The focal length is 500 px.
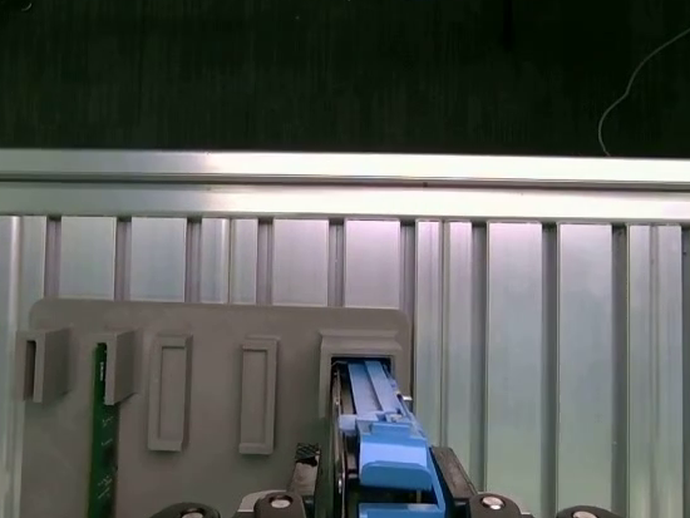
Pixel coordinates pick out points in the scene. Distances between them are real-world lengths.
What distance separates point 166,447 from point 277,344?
7.7 centimetres

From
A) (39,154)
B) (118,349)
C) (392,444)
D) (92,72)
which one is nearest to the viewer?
(392,444)

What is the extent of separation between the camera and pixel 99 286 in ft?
0.892

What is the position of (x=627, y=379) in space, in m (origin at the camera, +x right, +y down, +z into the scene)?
(0.157, 0.067, 0.276)

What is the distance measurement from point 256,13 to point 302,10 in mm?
104

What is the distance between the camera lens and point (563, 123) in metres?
1.097

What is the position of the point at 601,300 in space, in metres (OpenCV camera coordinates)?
(0.144, 0.023, 0.278)

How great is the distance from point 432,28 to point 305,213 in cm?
98.2

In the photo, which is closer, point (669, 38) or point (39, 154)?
point (39, 154)

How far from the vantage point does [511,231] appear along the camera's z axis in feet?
0.909

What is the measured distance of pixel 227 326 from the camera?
0.866 feet

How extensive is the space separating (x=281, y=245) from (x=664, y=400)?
23.1cm

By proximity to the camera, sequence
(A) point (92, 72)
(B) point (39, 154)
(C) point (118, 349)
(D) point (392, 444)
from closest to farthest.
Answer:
(D) point (392, 444) < (C) point (118, 349) < (B) point (39, 154) < (A) point (92, 72)

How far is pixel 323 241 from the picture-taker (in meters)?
0.275

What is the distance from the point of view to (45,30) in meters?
1.092

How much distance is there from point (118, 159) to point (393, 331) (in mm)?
178

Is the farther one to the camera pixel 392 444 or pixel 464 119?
pixel 464 119

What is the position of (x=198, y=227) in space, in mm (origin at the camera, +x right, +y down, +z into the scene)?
(-81, -18, 275)

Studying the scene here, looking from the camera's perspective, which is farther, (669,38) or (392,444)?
(669,38)

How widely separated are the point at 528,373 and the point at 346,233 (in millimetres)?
127

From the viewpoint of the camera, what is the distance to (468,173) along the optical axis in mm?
276

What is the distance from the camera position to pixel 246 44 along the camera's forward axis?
1094 mm

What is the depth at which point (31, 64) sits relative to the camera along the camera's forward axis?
1.092m
